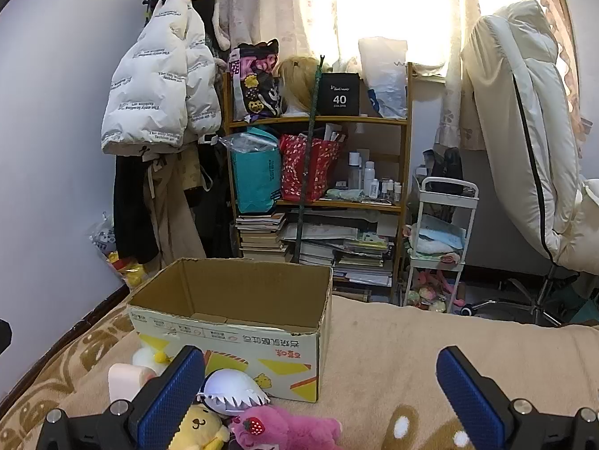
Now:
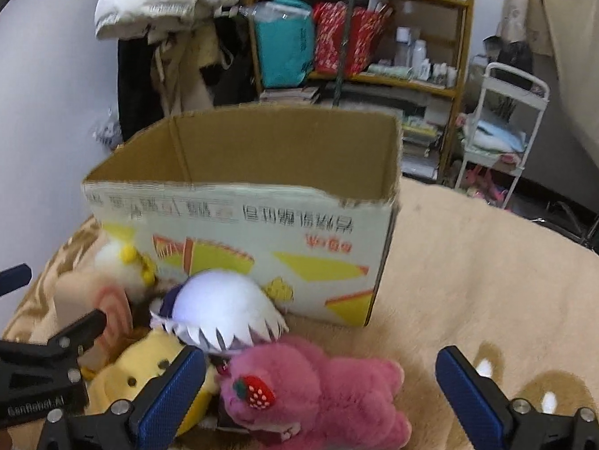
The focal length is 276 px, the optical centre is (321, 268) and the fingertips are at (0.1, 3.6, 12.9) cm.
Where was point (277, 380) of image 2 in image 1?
[265, 419]
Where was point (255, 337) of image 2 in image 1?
[253, 402]
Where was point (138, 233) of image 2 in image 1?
[170, 344]
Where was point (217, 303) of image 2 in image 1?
[230, 385]
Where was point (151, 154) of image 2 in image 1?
[168, 287]
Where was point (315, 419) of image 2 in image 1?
[286, 443]
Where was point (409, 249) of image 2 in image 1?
[347, 352]
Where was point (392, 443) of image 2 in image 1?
out of view
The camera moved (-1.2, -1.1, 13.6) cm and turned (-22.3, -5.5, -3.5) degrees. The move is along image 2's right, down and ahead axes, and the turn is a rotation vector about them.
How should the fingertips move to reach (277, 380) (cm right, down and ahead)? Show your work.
Same point in image 1: (265, 419)
Lens distortion: too large to triangulate
Depth by eye ≈ 11.5 cm
Right of the camera ≈ -2.0 cm
Down from the camera ≈ 5.0 cm
From the fingertips = (right, down, depth) - fingertips = (-2.0, 5.0, 11.5) - (0.1, 3.6, 12.9) = (-2.1, 1.4, -1.4) cm
Between the fingers? maybe
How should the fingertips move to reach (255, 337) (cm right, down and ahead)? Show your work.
Same point in image 1: (253, 402)
Lens distortion: too large to triangulate
Depth by eye ≈ 13.5 cm
Right of the camera = (x - centre x) · depth / focal length = (255 - 321) · 13.5 / 276 = -3.2 cm
Down from the camera = (y - centre y) · depth / focal length = (337 - 268) · 13.5 / 276 = 3.4 cm
From the fingertips = (right, down, depth) - fingertips = (-3.2, 3.4, 13.5) - (0.1, 3.6, 12.9) = (-3.3, -0.2, 0.6) cm
Between the fingers? maybe
